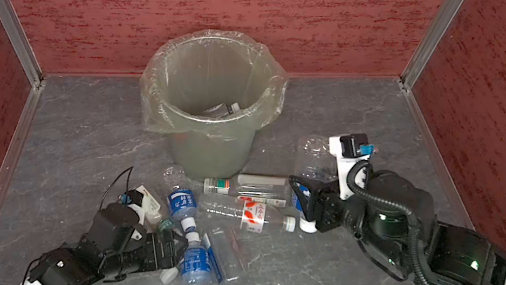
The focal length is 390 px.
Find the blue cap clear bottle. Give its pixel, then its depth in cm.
(226, 247), 86.7 cm
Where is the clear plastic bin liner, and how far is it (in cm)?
(197, 85), 102.3 cm
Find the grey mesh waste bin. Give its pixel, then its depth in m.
(212, 92), 1.008 m
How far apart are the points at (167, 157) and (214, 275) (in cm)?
32.7
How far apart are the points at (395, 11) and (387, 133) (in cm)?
33.9
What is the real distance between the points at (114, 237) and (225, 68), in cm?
49.2
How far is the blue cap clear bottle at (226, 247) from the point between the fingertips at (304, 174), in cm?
30.6
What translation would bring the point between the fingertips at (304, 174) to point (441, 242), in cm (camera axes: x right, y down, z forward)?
12.4, 5.6, -18.2
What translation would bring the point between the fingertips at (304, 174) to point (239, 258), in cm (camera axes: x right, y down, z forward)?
-9.5, 21.5, 19.4
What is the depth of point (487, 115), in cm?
93.1
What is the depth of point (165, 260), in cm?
69.8
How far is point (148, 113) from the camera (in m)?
0.84
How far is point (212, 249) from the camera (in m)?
0.85
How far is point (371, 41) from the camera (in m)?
1.16
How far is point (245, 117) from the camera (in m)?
0.78
